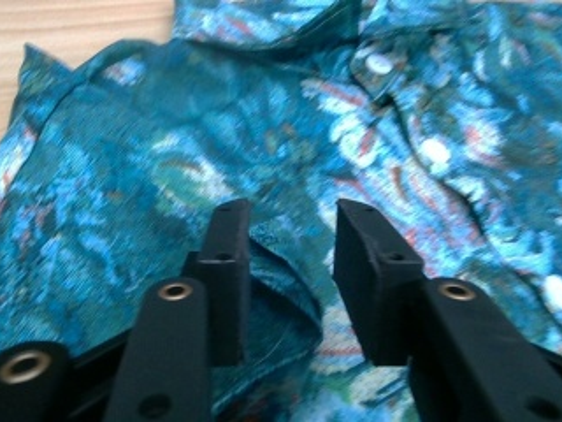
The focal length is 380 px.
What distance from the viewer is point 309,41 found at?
17.4cm

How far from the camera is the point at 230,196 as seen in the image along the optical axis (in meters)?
0.131

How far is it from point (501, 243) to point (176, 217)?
0.391 ft

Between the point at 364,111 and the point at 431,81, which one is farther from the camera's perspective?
the point at 431,81

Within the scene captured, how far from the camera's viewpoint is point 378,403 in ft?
0.359

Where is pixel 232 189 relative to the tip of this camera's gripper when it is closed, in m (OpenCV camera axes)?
(-0.020, -0.015, 0.021)

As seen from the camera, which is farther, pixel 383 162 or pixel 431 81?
pixel 431 81

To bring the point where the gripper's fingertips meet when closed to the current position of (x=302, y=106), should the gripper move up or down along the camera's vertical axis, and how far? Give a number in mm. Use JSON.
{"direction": "up", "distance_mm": 53}

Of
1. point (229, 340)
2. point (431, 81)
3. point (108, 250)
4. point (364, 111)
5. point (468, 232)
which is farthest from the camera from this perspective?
point (431, 81)

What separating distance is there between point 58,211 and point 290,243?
0.237 ft

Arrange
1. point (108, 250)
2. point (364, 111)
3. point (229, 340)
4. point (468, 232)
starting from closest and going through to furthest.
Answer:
1. point (229, 340)
2. point (108, 250)
3. point (468, 232)
4. point (364, 111)

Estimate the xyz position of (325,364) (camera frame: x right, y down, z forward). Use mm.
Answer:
(13, 45, 112)

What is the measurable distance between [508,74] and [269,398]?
0.687 feet

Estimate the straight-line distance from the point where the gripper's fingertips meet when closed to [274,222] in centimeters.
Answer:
2.1

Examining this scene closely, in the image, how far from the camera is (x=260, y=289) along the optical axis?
0.104m

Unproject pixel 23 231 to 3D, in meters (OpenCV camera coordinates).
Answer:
(-0.071, 0.006, 0.100)

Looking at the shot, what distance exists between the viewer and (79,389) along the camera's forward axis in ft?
0.197

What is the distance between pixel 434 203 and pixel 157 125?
11.0cm

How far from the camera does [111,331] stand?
0.097 meters

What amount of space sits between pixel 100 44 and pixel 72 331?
13.4 cm

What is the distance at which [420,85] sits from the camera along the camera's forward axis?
18.6 centimetres

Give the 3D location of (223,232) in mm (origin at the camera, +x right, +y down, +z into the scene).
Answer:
(-13, 5, 85)

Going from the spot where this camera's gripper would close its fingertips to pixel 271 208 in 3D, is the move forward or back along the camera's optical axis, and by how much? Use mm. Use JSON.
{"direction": "forward", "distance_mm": 24}

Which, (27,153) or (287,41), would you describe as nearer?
(27,153)

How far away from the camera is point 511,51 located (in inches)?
8.54

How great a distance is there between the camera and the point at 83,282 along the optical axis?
0.100 meters

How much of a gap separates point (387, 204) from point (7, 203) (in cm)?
12.5
